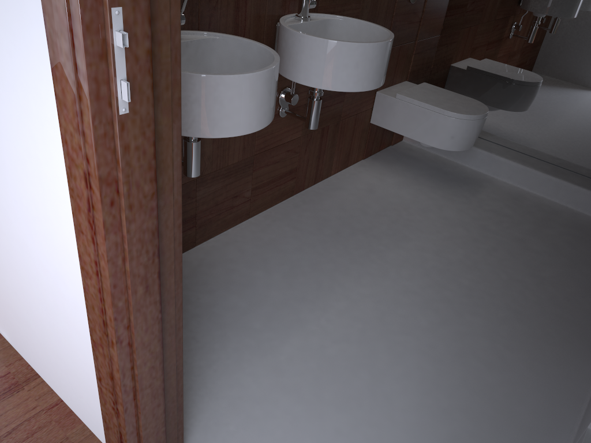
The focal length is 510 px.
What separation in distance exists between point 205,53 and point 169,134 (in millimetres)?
854

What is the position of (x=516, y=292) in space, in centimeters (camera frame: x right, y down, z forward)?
(90, 29, 208)

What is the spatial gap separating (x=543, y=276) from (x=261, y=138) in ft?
4.40

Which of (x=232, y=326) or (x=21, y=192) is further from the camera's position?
(x=232, y=326)

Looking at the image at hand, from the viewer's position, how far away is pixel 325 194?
2.57m

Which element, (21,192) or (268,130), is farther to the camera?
(268,130)

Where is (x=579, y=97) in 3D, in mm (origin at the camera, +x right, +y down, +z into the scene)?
(1490, -649, 2683)

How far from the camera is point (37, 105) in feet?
2.83

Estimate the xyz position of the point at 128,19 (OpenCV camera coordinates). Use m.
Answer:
(-0.21, -0.25, 0.64)

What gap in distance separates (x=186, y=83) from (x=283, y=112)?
0.93m

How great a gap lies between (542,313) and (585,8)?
1579 millimetres

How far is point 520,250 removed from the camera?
235cm

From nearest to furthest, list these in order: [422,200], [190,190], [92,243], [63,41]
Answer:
[63,41] < [92,243] < [190,190] < [422,200]

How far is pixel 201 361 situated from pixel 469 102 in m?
1.93

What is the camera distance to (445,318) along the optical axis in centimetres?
190

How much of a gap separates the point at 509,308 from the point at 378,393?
0.73 m

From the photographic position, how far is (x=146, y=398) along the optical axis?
40.6 inches

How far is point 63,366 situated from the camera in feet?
4.30

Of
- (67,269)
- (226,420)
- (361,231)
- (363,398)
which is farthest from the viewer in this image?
(361,231)

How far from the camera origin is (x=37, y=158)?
94 centimetres

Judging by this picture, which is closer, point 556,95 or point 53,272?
point 53,272

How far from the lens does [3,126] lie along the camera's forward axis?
99 cm

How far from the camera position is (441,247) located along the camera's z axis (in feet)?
7.52
